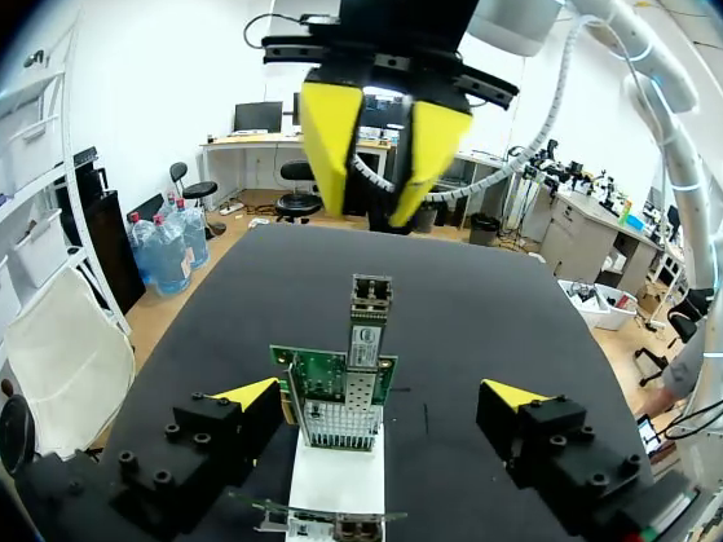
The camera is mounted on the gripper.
Query: what depth is the perforated metal cage @ <342, 423> at
(A) 36.3 cm
(B) 16.5 cm
Result: B
Query: What distance is the slim silver optical module @ <366, 314> from the camera at?
(A) 5.1 cm
(B) 2.3 cm
(C) 24.3 cm
(D) 11.1 cm
Result: D
Query: Given 6.1 cm, is the green circuit board @ <336, 379> nearer the camera than that?
(A) Yes
(B) No
Result: B
